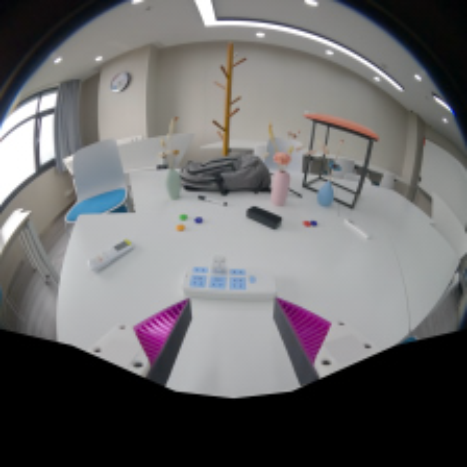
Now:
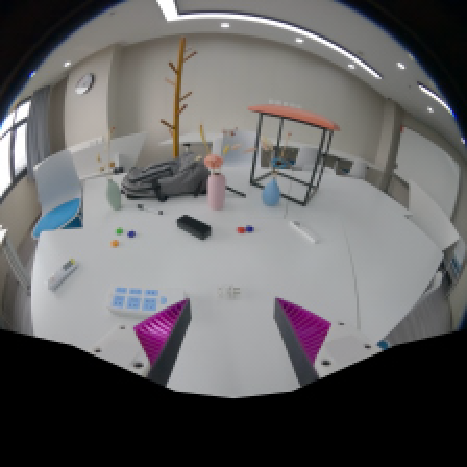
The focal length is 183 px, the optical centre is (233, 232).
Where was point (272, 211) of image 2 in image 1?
[327, 211]
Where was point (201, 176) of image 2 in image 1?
[263, 173]
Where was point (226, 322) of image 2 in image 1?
[311, 300]
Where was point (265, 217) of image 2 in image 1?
[324, 215]
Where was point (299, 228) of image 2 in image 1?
[353, 225]
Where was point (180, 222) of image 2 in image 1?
[251, 211]
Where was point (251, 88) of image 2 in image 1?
[287, 98]
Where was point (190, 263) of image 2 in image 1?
[267, 249]
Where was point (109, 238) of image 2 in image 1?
[172, 223]
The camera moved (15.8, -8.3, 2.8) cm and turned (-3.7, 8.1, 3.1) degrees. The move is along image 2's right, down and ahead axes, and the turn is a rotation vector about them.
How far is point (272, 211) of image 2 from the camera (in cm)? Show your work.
Same point in image 1: (327, 211)
Lens distortion: too large to triangulate
Estimated depth ≈ 82.5 cm
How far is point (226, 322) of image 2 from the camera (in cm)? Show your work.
Same point in image 1: (311, 300)
Lens distortion: too large to triangulate
Estimated depth ≈ 40.1 cm
